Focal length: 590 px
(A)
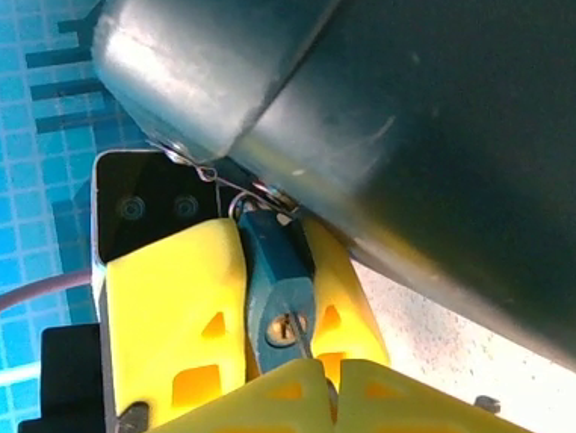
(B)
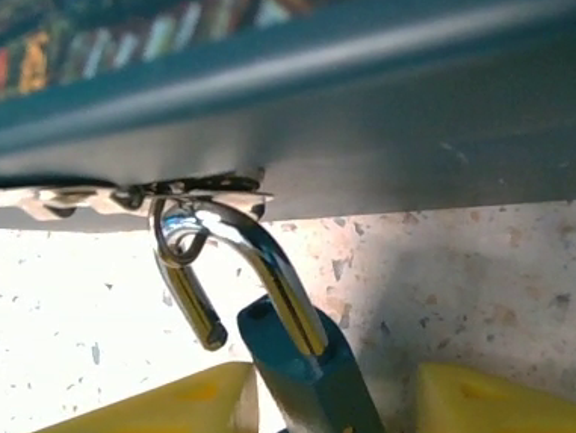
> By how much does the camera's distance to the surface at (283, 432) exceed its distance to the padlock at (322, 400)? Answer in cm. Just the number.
2.5
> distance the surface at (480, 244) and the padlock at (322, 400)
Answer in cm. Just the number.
3.6
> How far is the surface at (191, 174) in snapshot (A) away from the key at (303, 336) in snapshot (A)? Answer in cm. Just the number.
11.0
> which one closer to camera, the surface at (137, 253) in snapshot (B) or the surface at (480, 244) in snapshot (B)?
surface at (480, 244) in snapshot (B)
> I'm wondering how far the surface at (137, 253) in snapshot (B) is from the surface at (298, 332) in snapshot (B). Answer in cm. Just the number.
7.5
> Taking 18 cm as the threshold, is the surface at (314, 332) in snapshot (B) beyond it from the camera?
No
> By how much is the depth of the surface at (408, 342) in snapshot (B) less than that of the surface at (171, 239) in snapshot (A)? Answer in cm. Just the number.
2.4
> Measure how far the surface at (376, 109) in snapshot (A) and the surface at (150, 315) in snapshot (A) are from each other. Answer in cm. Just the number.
6.8
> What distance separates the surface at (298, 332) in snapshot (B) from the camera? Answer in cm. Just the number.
7.5
